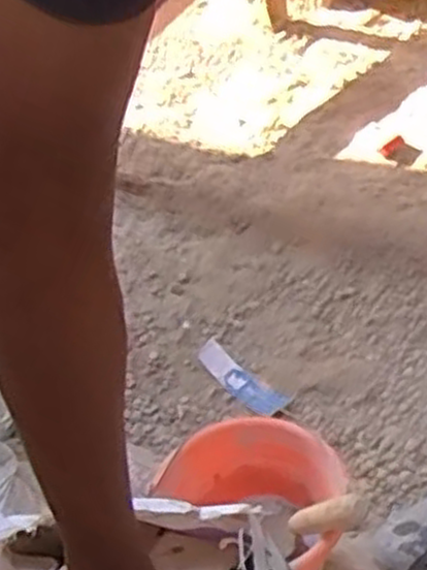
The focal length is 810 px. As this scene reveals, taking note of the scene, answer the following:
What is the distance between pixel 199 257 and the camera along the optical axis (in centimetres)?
180.6

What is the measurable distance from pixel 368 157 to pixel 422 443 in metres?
0.894

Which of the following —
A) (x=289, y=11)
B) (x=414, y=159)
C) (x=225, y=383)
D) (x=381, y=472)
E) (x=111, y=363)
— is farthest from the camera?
(x=289, y=11)

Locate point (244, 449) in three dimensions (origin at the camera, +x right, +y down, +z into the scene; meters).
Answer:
(0.044, 0.231, 1.107)

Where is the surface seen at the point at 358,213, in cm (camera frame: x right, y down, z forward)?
(31.8, -15.3, 178.6)

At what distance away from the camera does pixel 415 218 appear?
171.8 cm

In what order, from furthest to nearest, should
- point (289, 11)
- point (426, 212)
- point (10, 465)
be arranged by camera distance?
point (289, 11) → point (426, 212) → point (10, 465)

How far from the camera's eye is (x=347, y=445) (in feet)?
4.255

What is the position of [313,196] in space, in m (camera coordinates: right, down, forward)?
(0.232, -0.200, 1.898)

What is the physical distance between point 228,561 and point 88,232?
25.1cm

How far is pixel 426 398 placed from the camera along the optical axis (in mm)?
1337

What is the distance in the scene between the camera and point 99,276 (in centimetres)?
40.8

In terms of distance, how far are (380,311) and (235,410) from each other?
1.122ft

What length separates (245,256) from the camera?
177.1 centimetres

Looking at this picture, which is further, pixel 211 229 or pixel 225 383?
pixel 211 229

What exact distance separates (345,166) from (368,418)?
2.663ft

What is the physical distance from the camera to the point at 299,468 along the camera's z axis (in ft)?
3.609

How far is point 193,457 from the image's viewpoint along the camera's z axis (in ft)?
3.535

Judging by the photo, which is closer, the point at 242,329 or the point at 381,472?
the point at 381,472

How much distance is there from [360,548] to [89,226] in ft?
2.794

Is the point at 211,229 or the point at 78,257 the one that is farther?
the point at 211,229

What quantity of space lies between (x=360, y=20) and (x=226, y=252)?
1.116 meters

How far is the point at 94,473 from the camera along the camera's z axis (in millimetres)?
442
